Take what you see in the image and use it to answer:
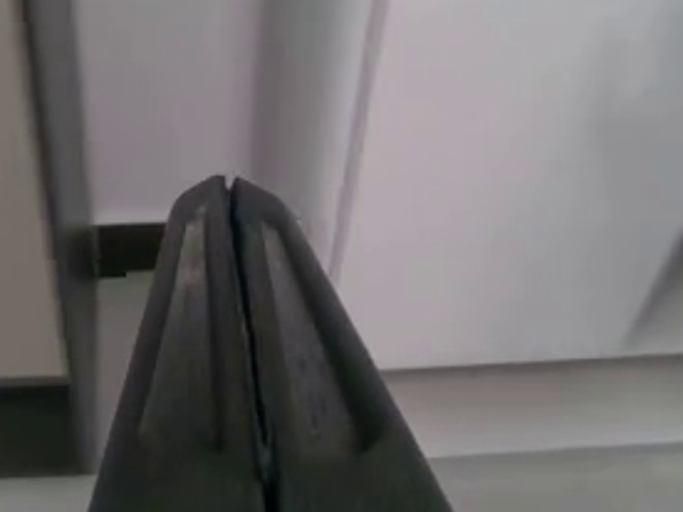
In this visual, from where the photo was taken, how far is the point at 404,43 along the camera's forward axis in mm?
279

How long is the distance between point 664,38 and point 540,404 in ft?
0.759

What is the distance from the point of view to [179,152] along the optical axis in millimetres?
479

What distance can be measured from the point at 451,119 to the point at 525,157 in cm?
3.7

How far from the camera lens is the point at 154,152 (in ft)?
1.559

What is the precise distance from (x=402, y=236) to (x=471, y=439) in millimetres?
168

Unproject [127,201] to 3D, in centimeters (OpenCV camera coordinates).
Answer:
(-13.4, -3.4, 49.8)

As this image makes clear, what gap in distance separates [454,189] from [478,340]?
95mm

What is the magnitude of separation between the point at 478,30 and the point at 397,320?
5.41 inches

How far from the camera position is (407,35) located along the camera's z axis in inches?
10.93

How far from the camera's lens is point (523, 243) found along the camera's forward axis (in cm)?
35.6

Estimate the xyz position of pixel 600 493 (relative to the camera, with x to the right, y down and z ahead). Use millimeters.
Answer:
(130, 124, 462)

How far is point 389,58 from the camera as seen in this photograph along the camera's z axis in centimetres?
28.2

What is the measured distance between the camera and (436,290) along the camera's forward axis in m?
0.364

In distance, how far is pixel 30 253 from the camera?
0.990 feet

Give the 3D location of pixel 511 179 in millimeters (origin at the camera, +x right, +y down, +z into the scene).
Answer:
(62, -29, 331)

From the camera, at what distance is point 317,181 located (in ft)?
1.092
